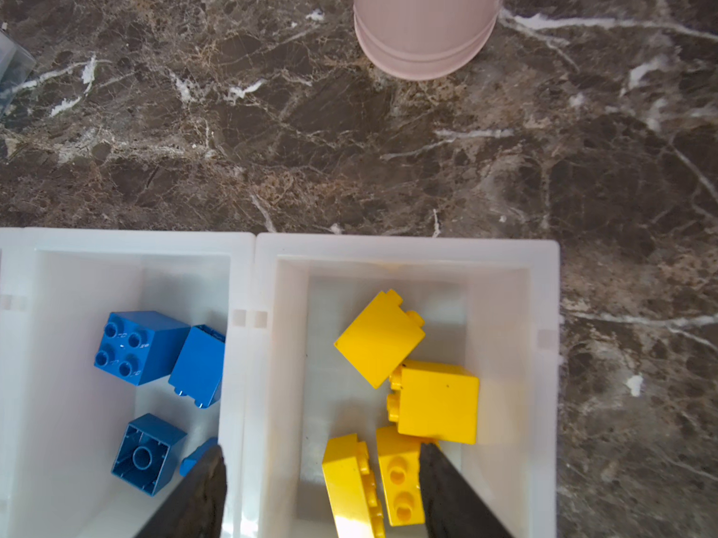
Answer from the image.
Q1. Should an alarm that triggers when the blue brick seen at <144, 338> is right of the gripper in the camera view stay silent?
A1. Yes.

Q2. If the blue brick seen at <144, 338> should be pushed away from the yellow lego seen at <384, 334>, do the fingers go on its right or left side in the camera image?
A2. Right.

